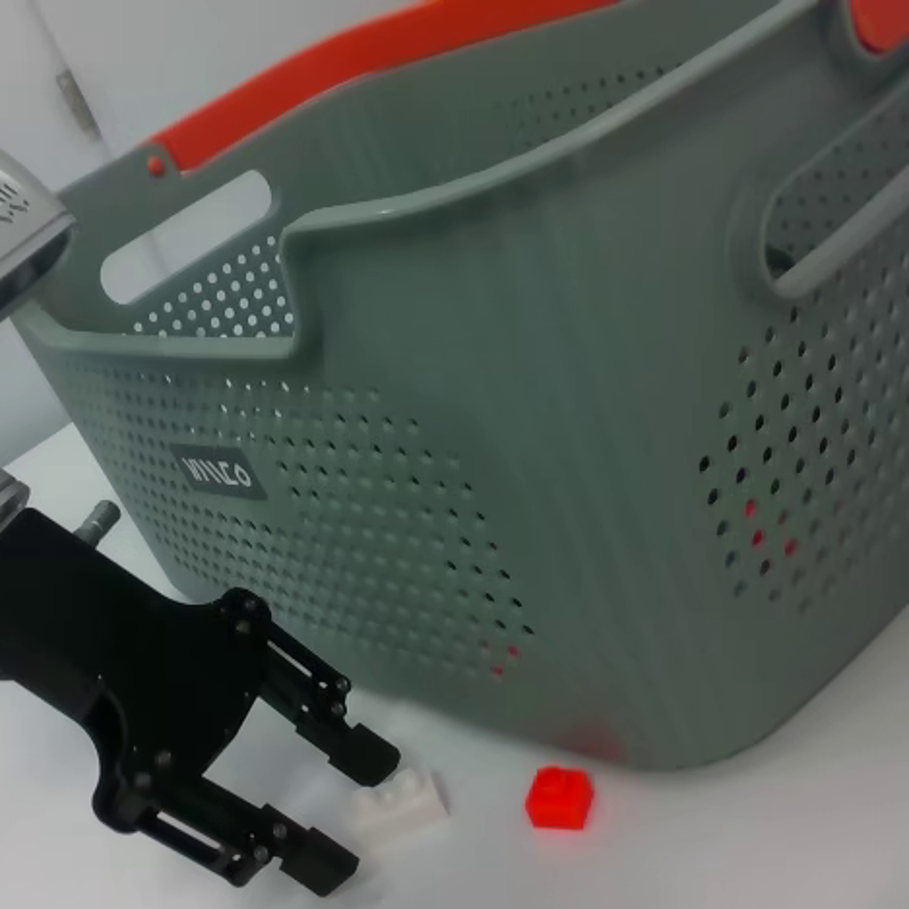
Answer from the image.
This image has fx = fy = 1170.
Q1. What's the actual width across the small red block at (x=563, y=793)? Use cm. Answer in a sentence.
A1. The true width of the small red block at (x=563, y=793) is 1.9 centimetres.

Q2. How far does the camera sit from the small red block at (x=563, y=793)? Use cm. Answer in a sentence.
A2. In this image, the depth of the small red block at (x=563, y=793) is roughly 35.7 centimetres.

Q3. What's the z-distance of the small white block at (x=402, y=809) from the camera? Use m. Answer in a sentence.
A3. The camera is separated from the small white block at (x=402, y=809) by 0.392 metres.

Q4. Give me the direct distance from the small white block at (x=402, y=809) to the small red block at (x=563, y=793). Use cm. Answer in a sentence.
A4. Measured point to point, the small white block at (x=402, y=809) and the small red block at (x=563, y=793) are 6.0 centimetres apart.

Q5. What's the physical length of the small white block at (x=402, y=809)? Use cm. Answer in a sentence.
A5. The estimate for the length of the small white block at (x=402, y=809) is 3.2 centimetres.

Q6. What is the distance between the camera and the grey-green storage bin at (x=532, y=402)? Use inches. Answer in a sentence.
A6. Measured from the camera, the grey-green storage bin at (x=532, y=402) is 11.5 inches away.

